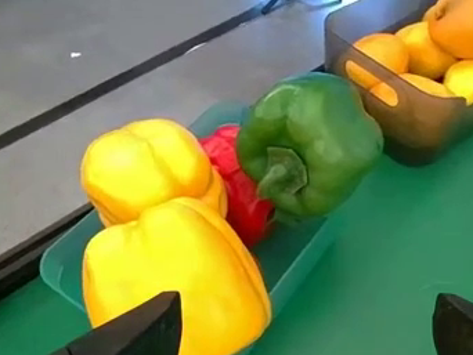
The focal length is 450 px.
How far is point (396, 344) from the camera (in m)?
0.30
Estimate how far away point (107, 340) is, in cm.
7.5
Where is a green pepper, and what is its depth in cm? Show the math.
Position in the image: (311, 140)
Edges: (274, 88), (343, 200)
Apparent span = sqrt((343 - 274)^2 + (200 - 88)^2) = 132 px
Physical span ≈ 7.2 cm
Depth = focal length * physical span / apparent span = 450 * 7.2 / 132 = 24.5 cm
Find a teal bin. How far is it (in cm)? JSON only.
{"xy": [60, 274], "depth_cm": 26.2}
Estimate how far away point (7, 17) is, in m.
2.02
